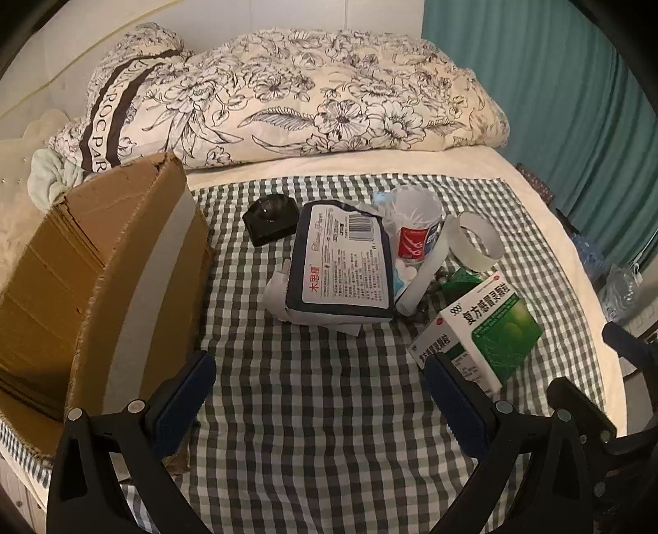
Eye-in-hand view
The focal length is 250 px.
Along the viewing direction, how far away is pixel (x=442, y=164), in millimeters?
435 mm
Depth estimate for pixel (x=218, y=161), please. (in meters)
0.407 m
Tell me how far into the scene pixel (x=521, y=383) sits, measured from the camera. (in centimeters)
19.6 cm
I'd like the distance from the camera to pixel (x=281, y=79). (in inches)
14.3 in
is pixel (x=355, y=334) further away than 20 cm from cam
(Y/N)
Y
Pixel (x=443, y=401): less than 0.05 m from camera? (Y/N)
N
